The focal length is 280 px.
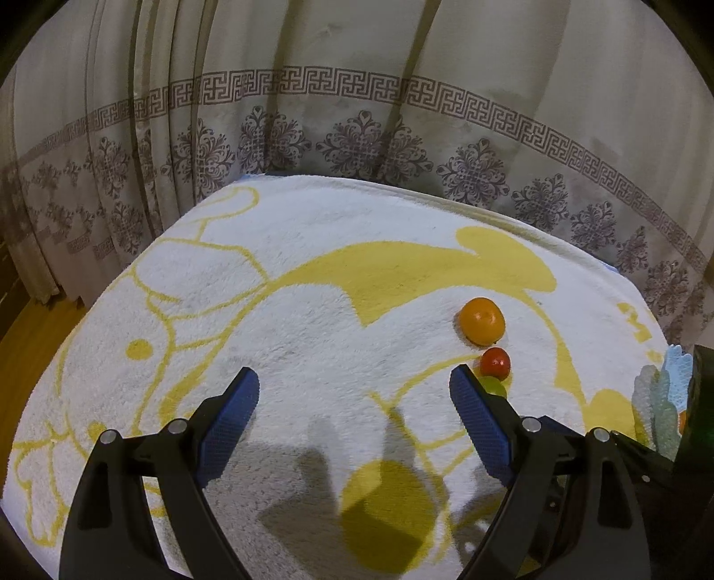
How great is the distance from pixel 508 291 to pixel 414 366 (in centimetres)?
15.4

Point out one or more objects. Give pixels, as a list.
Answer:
- light blue doily (665, 393)
- green tomato (493, 386)

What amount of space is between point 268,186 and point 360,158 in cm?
17.5

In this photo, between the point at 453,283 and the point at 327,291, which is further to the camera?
the point at 453,283

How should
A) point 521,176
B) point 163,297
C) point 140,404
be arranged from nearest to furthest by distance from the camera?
point 140,404, point 163,297, point 521,176

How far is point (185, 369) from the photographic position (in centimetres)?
15.5

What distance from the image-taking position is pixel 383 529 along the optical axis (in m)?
0.108

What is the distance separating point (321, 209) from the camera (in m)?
0.312

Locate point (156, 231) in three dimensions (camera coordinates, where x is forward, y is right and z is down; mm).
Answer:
(531, -479, -153)

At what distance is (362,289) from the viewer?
0.750 ft

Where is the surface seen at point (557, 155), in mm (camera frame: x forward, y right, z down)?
(329, 348, -239)

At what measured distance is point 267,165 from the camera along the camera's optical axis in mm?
451

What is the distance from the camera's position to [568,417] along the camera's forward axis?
0.164 m

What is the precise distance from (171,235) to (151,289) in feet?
0.296

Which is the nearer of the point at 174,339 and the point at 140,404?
the point at 140,404

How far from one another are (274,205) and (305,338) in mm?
196

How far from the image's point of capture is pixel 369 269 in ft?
0.808

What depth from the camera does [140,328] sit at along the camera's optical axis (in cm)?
16.7
